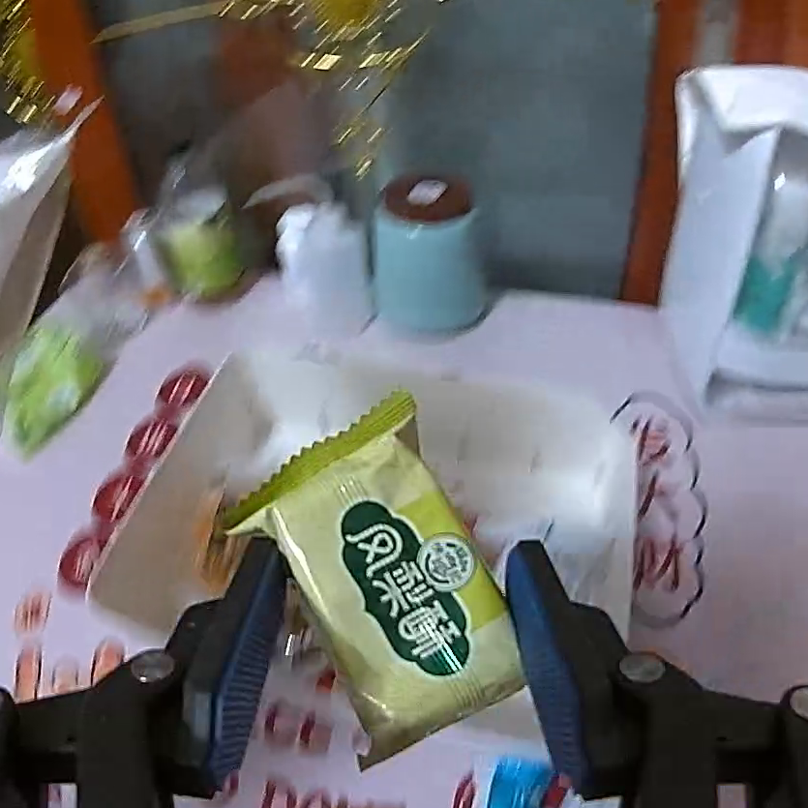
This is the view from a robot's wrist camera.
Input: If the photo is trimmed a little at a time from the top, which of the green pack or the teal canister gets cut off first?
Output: The teal canister
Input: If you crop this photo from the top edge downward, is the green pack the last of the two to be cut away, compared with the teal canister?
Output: Yes
